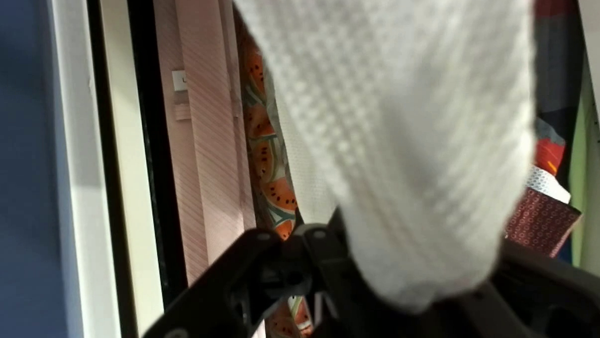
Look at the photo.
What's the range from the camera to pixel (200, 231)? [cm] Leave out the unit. 28.5
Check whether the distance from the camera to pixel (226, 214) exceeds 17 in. no
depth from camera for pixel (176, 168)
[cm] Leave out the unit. 28.8
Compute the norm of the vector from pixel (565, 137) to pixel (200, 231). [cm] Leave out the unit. 54.3
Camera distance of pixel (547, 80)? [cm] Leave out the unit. 56.0
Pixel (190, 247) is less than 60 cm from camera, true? yes
